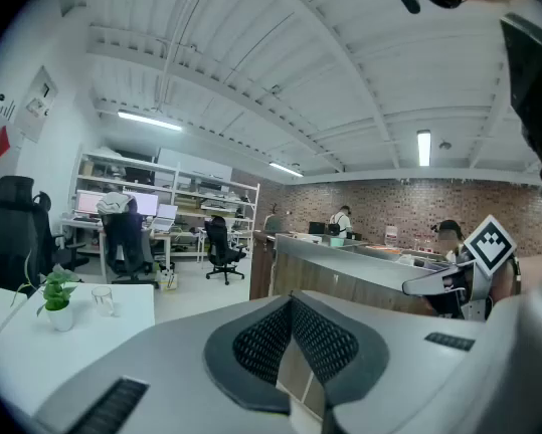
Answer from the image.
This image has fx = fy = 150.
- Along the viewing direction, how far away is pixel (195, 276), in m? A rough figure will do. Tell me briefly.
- 2.4 m.
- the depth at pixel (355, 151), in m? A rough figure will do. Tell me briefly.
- 2.9 m.
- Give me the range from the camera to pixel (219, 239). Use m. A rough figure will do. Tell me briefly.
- 2.2 m from the camera.
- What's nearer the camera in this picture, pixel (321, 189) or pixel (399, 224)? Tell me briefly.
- Pixel (399, 224), by the look of it.
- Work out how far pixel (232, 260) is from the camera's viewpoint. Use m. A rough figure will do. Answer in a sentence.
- That's 2.4 m.
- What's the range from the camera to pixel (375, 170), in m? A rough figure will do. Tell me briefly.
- Depth: 3.3 m.
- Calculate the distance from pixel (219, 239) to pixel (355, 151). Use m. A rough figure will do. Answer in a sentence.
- It comes to 3.3 m.
